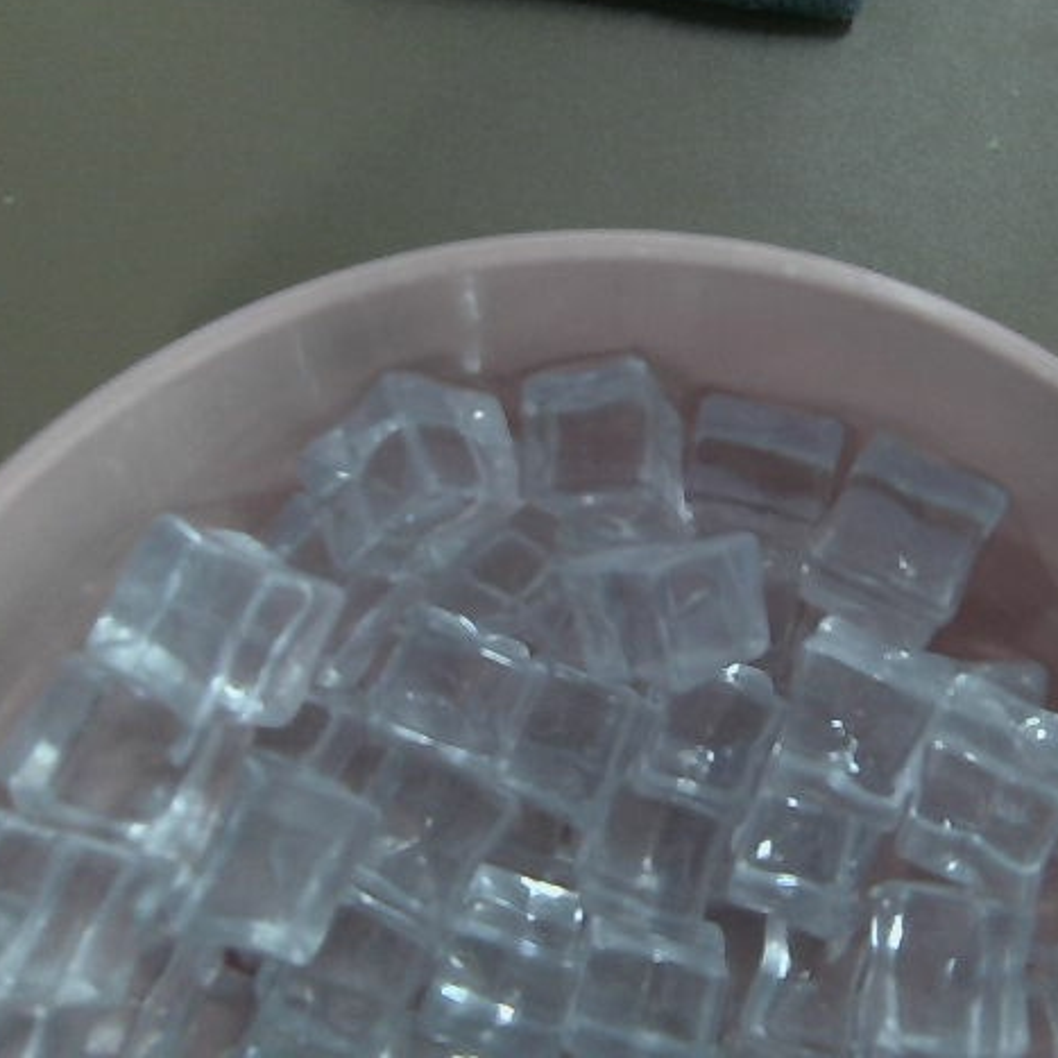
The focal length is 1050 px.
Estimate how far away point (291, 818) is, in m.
0.155
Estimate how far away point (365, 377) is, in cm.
13.7
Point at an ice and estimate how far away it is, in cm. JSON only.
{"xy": [209, 617], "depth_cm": 14.5}
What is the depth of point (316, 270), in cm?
22.1
